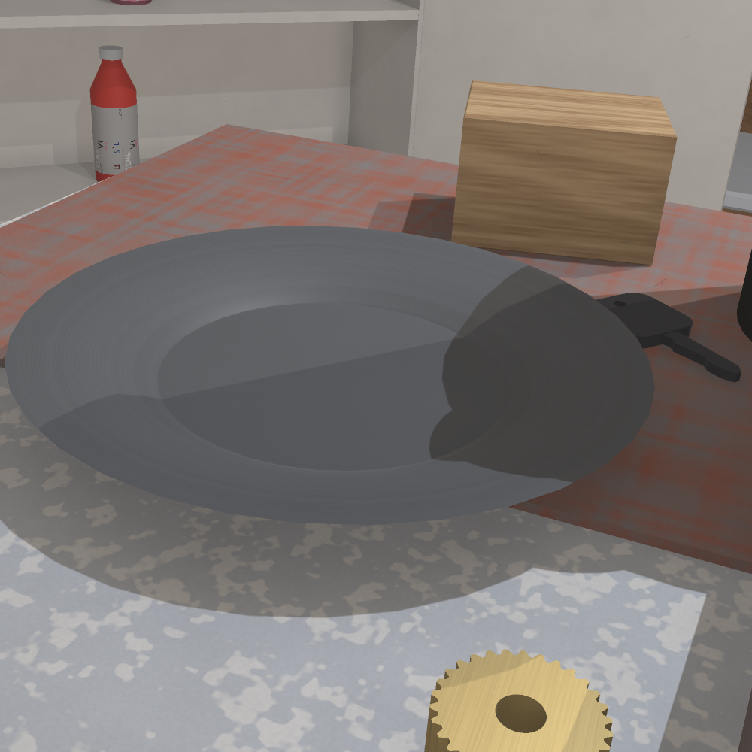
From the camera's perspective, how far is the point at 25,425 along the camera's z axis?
24.8 centimetres

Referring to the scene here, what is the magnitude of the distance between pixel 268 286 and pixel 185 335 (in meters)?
0.034

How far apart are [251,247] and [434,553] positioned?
0.131 meters

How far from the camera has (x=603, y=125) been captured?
0.338m

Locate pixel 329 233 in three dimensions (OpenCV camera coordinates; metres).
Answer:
(-0.014, -0.043, 0.323)

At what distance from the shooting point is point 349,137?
1701 mm

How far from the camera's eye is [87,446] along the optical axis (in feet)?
0.693

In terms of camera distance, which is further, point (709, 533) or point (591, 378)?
point (591, 378)

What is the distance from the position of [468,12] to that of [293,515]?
131.7cm

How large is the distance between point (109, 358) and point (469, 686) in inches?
5.22

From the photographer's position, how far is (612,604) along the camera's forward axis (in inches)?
8.05

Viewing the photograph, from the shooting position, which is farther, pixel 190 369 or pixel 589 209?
pixel 589 209

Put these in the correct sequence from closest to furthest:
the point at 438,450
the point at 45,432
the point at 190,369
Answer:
the point at 45,432
the point at 438,450
the point at 190,369

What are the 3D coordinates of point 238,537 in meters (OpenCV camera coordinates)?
(-0.028, 0.033, 0.216)

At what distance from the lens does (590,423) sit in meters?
0.234

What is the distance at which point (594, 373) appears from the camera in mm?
257

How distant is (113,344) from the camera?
0.260 metres

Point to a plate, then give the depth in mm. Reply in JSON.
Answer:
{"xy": [329, 374], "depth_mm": 265}
